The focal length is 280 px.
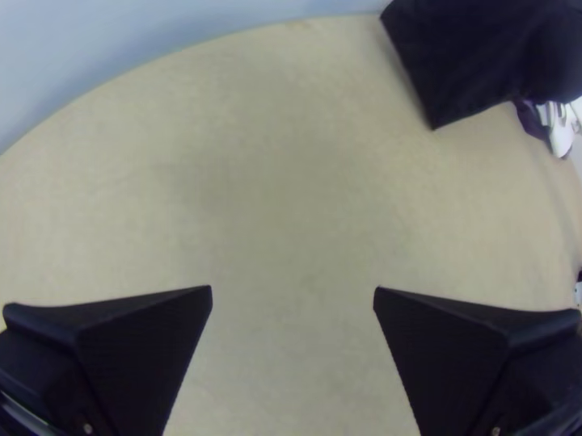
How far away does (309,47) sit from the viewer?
0.321 meters

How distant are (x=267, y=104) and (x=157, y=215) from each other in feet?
0.531

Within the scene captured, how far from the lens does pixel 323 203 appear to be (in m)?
0.266

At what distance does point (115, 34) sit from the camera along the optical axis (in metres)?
0.229

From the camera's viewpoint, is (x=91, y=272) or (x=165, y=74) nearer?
(x=91, y=272)

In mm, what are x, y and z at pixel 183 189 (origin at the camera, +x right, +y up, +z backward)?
(-100, 27, -244)

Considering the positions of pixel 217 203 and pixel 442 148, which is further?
pixel 442 148

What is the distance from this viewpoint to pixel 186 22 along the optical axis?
281 mm

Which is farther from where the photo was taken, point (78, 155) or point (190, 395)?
point (78, 155)

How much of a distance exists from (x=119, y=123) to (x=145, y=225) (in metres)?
0.123

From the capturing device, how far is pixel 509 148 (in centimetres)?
36.0

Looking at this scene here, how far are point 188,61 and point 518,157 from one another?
0.534 metres

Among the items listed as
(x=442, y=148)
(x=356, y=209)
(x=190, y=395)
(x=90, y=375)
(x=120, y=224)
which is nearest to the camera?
(x=90, y=375)

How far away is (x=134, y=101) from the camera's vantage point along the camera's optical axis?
25.8 cm

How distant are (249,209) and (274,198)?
2.6cm

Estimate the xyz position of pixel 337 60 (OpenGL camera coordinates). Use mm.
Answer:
(61, 209, -323)

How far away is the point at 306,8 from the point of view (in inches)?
14.12

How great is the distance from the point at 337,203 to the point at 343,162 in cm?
4.6

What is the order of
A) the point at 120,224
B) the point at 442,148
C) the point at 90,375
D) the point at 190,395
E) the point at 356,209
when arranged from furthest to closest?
the point at 442,148 → the point at 356,209 → the point at 120,224 → the point at 190,395 → the point at 90,375

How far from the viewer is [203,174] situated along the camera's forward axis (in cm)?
25.1

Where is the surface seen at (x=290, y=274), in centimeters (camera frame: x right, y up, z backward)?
(0.0, -5.0, -24.3)

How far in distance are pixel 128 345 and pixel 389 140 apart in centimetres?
31.6

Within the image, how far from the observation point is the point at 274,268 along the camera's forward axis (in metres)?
0.242
